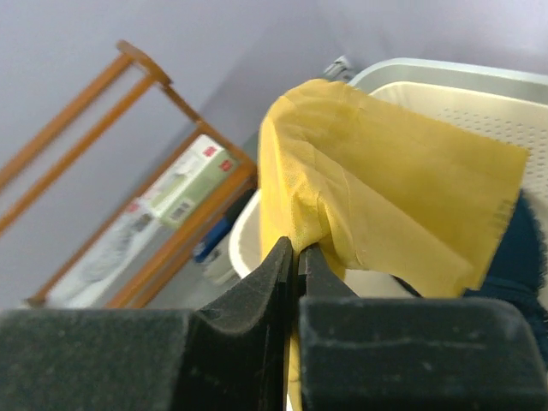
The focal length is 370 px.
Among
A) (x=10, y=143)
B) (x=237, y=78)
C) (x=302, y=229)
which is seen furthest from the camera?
(x=237, y=78)

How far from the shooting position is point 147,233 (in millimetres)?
482

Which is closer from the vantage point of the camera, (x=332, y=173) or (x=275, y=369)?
(x=275, y=369)

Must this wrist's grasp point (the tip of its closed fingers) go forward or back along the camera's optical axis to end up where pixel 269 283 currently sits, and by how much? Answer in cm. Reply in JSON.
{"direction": "back", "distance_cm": 5.3}

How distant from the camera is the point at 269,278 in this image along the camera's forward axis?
0.100 metres

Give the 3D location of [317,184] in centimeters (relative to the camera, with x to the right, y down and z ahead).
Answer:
(1.7, -0.8, 14.4)

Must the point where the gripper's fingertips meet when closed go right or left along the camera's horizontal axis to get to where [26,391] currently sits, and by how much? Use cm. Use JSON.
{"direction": "left", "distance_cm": 3.0}

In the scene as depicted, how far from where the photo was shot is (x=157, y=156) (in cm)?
67.5

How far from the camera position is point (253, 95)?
70.6cm

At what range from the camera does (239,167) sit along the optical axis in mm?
457

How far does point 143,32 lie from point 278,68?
0.788 feet

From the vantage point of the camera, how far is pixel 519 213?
1.138 ft

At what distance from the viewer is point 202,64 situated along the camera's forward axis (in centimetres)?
63.4

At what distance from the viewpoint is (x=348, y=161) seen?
17.6cm

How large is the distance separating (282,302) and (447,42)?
483 mm

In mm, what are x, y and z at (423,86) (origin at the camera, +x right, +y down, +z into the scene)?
(148, -119, 354)

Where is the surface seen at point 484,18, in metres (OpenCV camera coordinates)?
(0.226, -0.202, 0.374)

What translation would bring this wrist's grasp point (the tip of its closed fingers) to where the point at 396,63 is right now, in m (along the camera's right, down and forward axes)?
(0.113, -0.160, 0.211)

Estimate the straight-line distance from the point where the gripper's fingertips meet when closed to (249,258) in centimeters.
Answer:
19.1

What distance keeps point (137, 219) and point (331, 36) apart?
496 mm

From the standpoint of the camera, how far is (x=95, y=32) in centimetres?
54.2

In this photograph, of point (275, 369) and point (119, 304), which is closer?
point (275, 369)

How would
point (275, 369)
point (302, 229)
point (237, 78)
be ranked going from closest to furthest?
point (275, 369) → point (302, 229) → point (237, 78)

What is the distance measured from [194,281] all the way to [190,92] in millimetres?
317

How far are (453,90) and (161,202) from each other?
33.6cm

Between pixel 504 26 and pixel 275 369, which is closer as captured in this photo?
pixel 275 369

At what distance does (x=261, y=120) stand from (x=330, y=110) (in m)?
0.567
